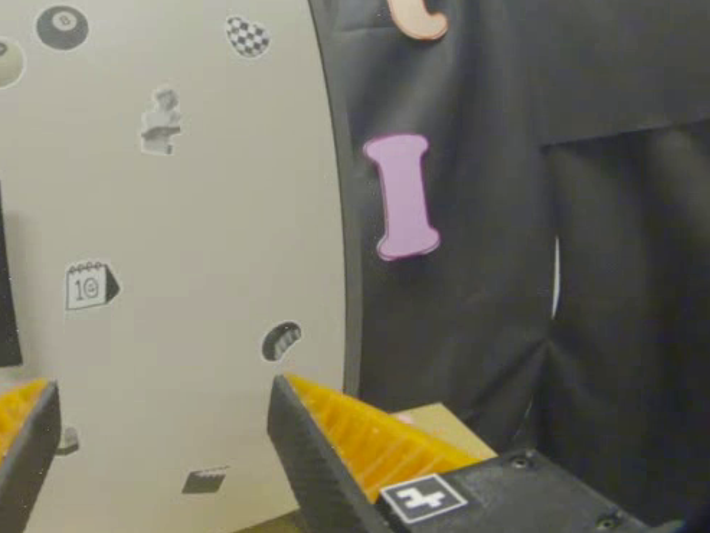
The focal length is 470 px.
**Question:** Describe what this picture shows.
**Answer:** A black gripper with orange ribbed pads is open in front of a pale panel dotted with small black-and-white stickers, beside a dark sheet-like surface with a purple letter I on it.

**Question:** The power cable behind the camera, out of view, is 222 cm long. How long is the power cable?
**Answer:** The power cable is 222 cm long.

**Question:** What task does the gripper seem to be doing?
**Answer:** Possibly reaching toward the pale panel

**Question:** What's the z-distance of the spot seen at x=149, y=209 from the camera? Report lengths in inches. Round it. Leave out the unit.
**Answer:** 13

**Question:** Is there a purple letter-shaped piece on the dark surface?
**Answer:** Yes, there is.

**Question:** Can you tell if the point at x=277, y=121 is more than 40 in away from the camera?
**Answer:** No.

